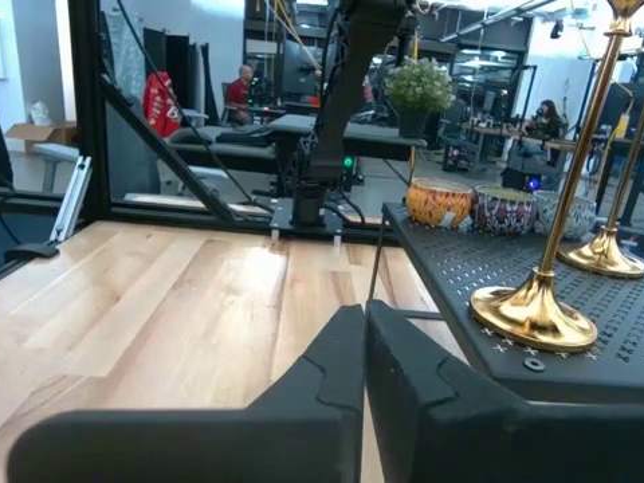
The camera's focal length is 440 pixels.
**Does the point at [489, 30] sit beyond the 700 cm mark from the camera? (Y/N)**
N

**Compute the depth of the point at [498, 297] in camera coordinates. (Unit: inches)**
about 10.2 in

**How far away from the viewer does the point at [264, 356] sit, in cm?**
about 42.1 cm

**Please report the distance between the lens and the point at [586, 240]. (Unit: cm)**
about 41.7 cm

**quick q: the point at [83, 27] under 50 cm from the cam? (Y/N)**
N

